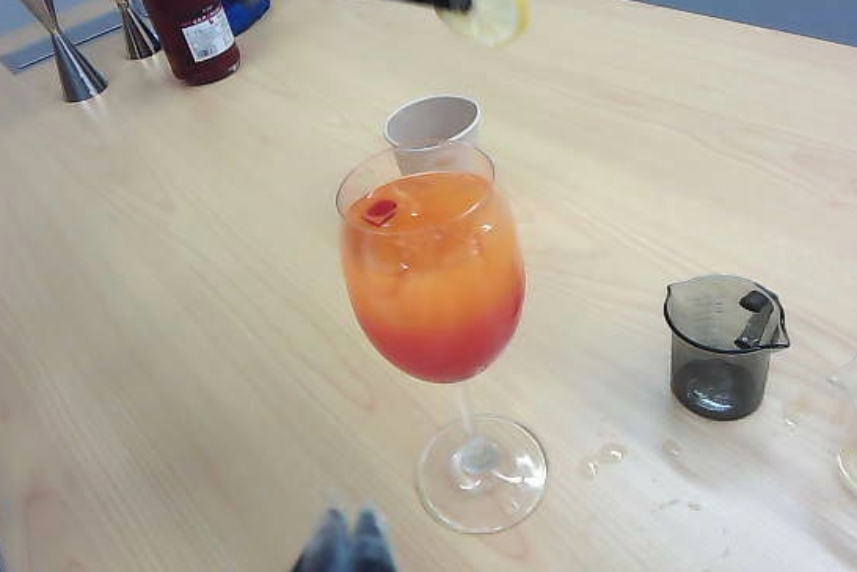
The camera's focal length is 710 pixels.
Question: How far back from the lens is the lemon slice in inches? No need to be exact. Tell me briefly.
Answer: About 15 in from the camera.

